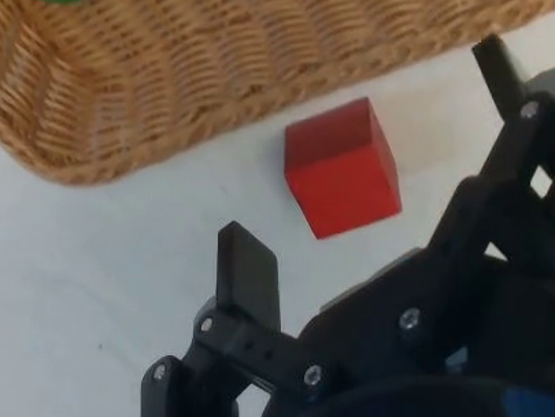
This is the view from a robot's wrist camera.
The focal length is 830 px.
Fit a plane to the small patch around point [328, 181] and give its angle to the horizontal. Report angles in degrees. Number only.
2
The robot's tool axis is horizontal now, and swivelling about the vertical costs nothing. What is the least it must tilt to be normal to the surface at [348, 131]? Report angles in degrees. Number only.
1
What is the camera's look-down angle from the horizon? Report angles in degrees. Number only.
53
